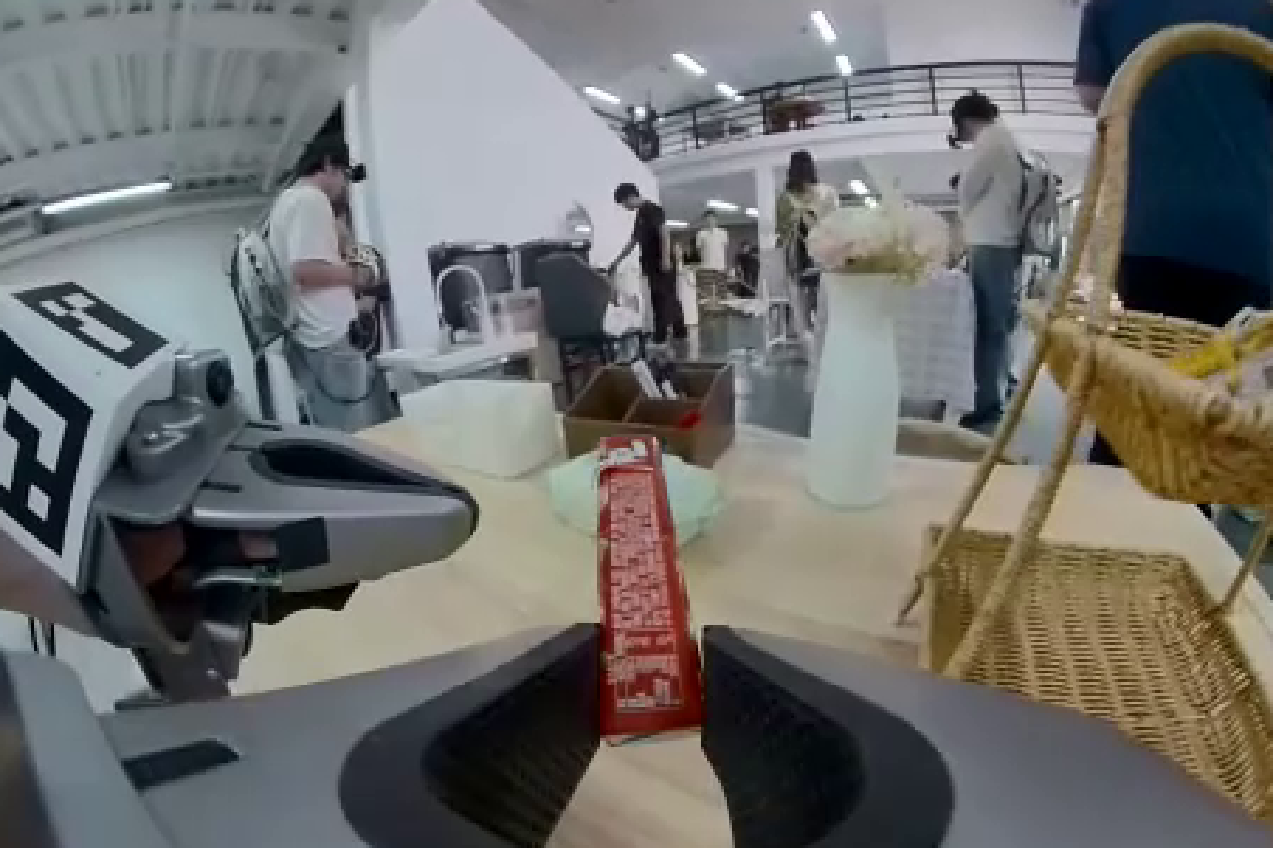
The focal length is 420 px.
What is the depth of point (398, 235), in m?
1.971
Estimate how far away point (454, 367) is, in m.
1.435
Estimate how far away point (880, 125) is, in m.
4.253
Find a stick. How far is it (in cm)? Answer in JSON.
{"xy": [640, 595], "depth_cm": 11.7}
